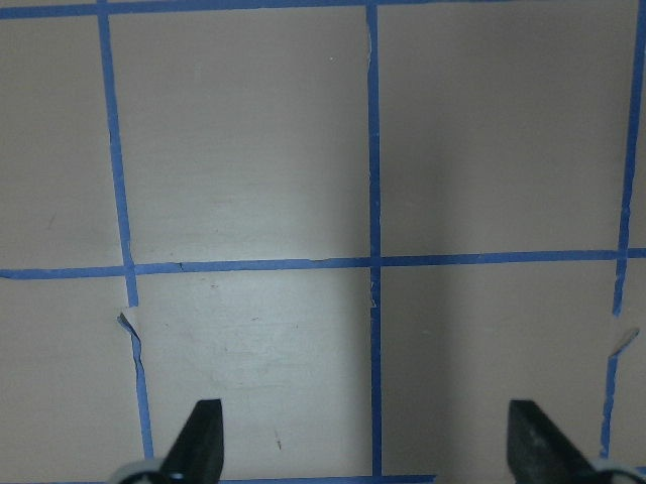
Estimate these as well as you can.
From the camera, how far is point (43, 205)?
45cm
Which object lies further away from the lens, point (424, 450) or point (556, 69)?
Point (424, 450)
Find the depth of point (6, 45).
42cm
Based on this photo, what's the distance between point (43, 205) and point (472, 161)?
41cm
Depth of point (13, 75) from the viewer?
43cm
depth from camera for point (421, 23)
42cm
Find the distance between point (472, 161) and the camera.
44cm
